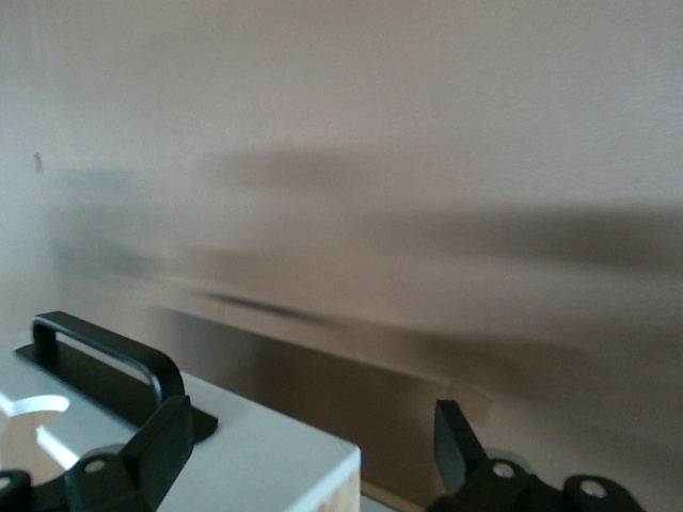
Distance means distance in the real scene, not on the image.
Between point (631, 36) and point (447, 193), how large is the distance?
0.114m

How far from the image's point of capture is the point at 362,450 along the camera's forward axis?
328 mm

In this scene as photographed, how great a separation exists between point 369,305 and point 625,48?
207 mm

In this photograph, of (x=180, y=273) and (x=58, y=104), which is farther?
(x=58, y=104)

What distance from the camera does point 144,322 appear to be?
50.0 cm

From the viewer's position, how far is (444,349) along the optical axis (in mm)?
273

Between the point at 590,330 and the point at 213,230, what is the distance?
1.041ft

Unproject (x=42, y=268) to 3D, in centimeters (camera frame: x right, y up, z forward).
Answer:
(-49.6, -1.7, 67.2)

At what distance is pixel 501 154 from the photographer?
23.3cm

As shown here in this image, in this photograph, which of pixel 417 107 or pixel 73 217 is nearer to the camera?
pixel 417 107

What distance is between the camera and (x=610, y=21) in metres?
0.194

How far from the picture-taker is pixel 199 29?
363 mm

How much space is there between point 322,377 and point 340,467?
171 millimetres

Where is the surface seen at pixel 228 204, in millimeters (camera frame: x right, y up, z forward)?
(-105, 49, 376)

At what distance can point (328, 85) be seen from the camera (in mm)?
294

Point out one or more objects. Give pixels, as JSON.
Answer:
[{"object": "handle", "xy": [107, 357]}]

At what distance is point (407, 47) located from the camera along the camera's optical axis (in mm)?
254

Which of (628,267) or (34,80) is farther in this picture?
(34,80)
